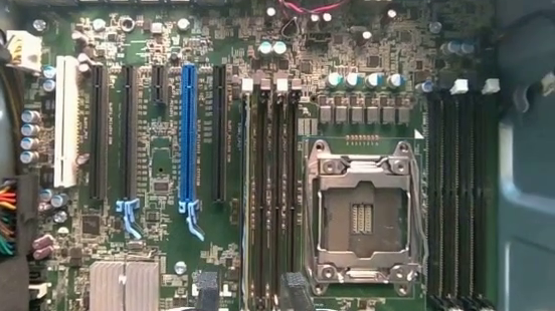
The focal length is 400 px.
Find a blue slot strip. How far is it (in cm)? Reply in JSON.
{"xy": [189, 205], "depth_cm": 25.7}
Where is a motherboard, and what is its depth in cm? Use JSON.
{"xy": [249, 142], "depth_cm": 26.9}
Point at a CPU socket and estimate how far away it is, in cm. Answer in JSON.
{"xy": [364, 217], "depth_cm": 26.7}
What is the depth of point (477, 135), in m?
0.266
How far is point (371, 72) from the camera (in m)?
0.271
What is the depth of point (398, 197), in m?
0.266
